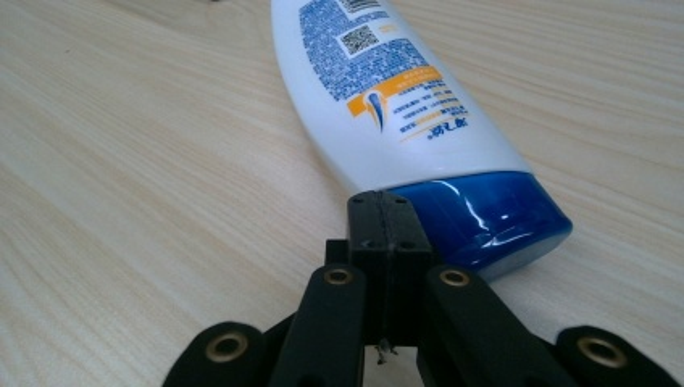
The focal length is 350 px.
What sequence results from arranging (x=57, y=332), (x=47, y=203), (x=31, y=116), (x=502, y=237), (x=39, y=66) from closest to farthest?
(x=502, y=237) < (x=57, y=332) < (x=47, y=203) < (x=31, y=116) < (x=39, y=66)

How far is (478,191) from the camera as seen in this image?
0.110 metres

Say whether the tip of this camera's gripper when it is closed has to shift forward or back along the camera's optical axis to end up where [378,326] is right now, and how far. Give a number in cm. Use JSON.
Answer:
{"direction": "back", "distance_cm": 3.5}

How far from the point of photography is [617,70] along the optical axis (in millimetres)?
161

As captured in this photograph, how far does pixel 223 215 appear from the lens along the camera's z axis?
14.4cm

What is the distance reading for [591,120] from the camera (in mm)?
149

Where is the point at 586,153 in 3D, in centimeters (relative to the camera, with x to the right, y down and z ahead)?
(9.9, -1.6, 14.1)

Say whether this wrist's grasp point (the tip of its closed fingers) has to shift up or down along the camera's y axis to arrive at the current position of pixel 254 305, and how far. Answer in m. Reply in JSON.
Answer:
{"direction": "down", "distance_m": 0.033}

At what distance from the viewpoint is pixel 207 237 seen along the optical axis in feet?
0.458

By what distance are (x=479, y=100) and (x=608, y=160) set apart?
0.057 metres

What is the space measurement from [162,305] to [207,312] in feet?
0.059

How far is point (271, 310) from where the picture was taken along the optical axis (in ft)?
0.402

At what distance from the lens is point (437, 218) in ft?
0.296

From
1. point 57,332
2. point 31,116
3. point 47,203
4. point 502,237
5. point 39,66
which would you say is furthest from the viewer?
point 39,66

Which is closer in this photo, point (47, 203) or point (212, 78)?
point (47, 203)

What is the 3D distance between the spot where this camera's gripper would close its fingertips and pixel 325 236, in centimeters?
2.9

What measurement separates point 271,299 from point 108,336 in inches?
2.34

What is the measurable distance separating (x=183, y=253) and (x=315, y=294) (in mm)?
92

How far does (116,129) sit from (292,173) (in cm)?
9.8

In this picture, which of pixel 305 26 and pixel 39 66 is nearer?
pixel 305 26

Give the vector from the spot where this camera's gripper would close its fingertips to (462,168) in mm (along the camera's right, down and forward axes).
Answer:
(31, -15, 2)

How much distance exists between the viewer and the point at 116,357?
0.394 ft

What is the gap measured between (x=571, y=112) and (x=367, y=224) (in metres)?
0.124

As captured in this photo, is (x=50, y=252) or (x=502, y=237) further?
(x=50, y=252)

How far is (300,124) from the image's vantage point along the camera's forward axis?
0.539 ft

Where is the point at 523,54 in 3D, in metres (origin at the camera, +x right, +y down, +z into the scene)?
(0.090, -0.069, 0.173)

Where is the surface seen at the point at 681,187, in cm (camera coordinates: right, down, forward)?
(12.7, -0.2, 13.0)
